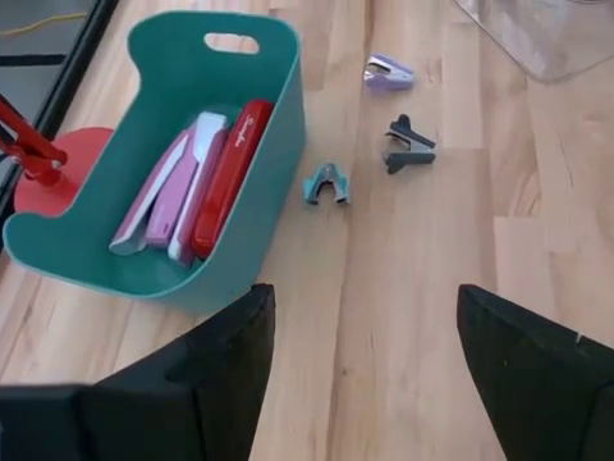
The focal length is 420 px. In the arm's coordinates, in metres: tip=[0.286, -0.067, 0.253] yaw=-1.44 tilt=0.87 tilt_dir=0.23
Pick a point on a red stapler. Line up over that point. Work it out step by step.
Red stapler: pixel (230, 161)
Spot straight below the gripper: (383, 416)
Offset right in the image ≈ -0.130 m
Offset up in the image ≈ 0.215 m
Image right, in the arm's axes = (cos(yaw), sin(yaw)) = (cos(-1.44), sin(-1.44)) = (0.130, -0.991)
Image up, in the arm's axes = (-sin(yaw), cos(yaw)) = (0.991, 0.130)
Move = offset right × image right + offset up × image up = -0.130 × (0.130, -0.991) + 0.215 × (0.991, 0.130) = (0.196, 0.157) m
New position = tip + move = (0.286, -0.067) + (0.196, 0.157) = (0.482, 0.090) m
Length of the move = √(0.196² + 0.157²) = 0.251 m
Lined up already (within 0.02 m)? 0.251 ≥ 0.02, so no
